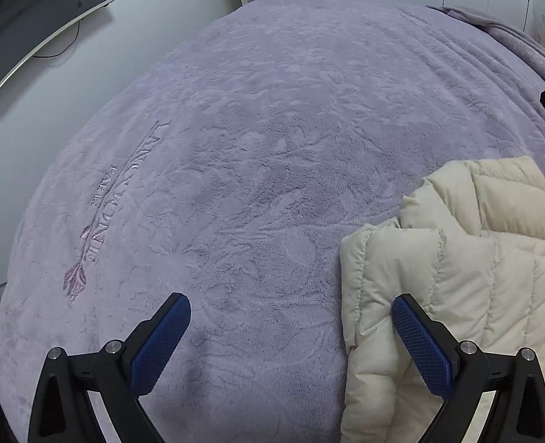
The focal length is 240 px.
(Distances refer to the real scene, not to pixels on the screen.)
Judging from the image, how far is pixel (246, 312) from pixel (195, 298)?
Answer: 37 mm
Which is nearest the camera out of pixel (384, 388) and pixel (265, 15)?
Answer: Pixel (384, 388)
What's the range from the camera to pixel (195, 298)?
Answer: 154 mm
which is deeper pixel (357, 298) or pixel (246, 312)
Answer: Pixel (246, 312)
Depth estimate for pixel (297, 328), please.
Answer: 134 mm
From this vantage point, how far off is pixel (375, 98)?
Answer: 230 mm
